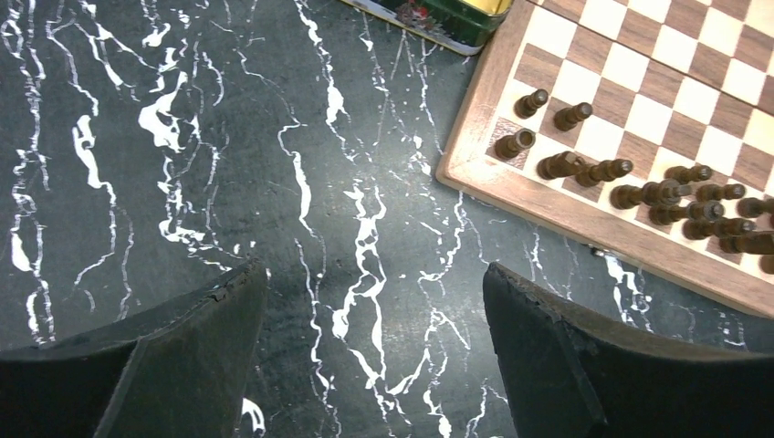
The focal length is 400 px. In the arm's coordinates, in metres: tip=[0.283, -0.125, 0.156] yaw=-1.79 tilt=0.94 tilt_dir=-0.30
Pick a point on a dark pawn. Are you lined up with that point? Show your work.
Dark pawn: at (573, 114)
Spot straight below the gripper: (356, 258)
Error right in the image ≈ 0.144 m
Error up in the image ≈ 0.098 m
Image right, in the arm's axes = (cos(yaw), sin(yaw)) = (cos(-1.79), sin(-1.79)) = (-0.217, -0.976)
Image up, in the arm's axes = (-sin(yaw), cos(yaw)) = (0.976, -0.217)
Move = error right * image right + error up * image up = 0.144 * (-0.217, -0.976) + 0.098 * (0.976, -0.217) = (0.064, -0.162) m
Target = tip + move = (0.283, -0.125) + (0.064, -0.162) = (0.347, -0.287) m
Length of the move = sqrt(0.064^2 + (-0.162)^2) = 0.174 m
Lined up (within 0.02 m)? 0.174 >= 0.02, so no
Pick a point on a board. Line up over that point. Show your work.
Board: at (673, 119)
Spot straight below the gripper: (356, 258)
Error right in the image ≈ 0.235 m
Error up in the image ≈ 0.104 m
Image right, in the arm's axes = (cos(yaw), sin(yaw)) = (cos(-1.79), sin(-1.79)) = (-0.217, -0.976)
Image up, in the arm's axes = (-sin(yaw), cos(yaw)) = (0.976, -0.217)
Move = error right * image right + error up * image up = 0.235 * (-0.217, -0.976) + 0.104 * (0.976, -0.217) = (0.051, -0.252) m
Target = tip + move = (0.283, -0.125) + (0.051, -0.252) = (0.334, -0.377) m
Length of the move = sqrt(0.051^2 + (-0.252)^2) = 0.257 m
Lined up before the move (within 0.02 m)? 0.257 >= 0.02, so no
